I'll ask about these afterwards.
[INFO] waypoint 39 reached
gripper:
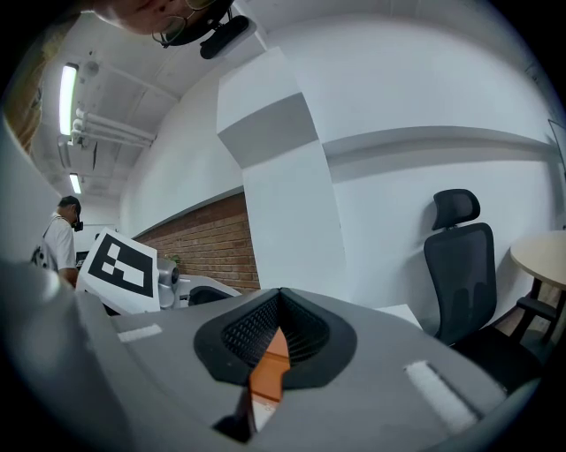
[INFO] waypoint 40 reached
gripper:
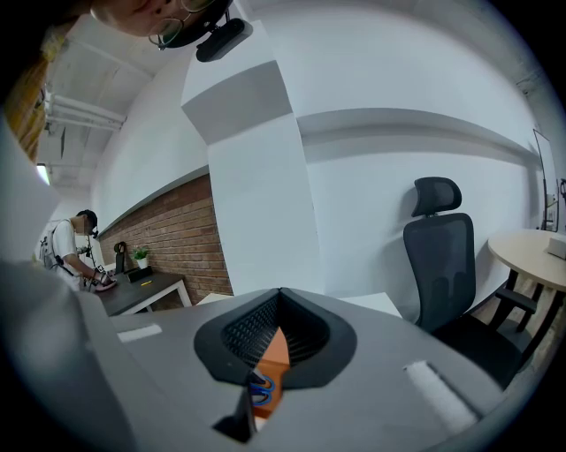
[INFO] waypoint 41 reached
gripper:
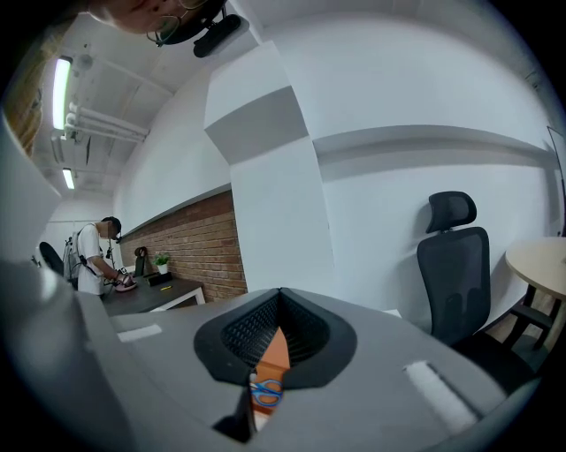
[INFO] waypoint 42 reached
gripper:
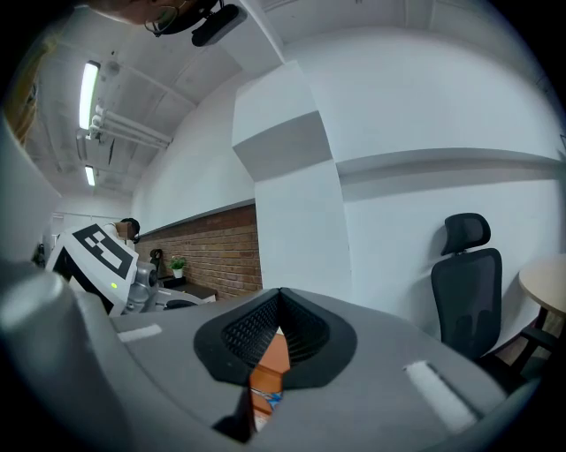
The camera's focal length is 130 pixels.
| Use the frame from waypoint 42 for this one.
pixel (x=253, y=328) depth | 68 mm |
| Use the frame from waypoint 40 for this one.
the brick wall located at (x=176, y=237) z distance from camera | 865 mm |
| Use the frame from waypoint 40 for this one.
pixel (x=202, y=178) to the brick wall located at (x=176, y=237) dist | 521 mm |
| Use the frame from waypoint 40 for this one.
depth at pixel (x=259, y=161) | 467 mm |
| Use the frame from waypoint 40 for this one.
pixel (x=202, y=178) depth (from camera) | 750 mm |
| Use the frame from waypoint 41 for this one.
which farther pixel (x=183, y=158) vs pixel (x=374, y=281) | pixel (x=183, y=158) |
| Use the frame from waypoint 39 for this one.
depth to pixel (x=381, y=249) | 573 mm |
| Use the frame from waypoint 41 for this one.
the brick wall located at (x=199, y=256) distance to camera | 980 mm |
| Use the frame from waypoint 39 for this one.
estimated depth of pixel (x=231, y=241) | 924 mm |
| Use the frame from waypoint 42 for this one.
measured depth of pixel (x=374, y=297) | 547 mm |
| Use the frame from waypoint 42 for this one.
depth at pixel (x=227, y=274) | 977 mm |
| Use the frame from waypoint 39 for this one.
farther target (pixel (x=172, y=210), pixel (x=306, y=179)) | pixel (x=172, y=210) |
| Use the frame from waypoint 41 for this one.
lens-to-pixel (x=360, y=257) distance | 591 mm |
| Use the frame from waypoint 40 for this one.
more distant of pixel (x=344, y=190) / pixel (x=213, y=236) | pixel (x=213, y=236) |
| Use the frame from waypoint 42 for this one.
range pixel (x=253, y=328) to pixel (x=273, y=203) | 570 mm |
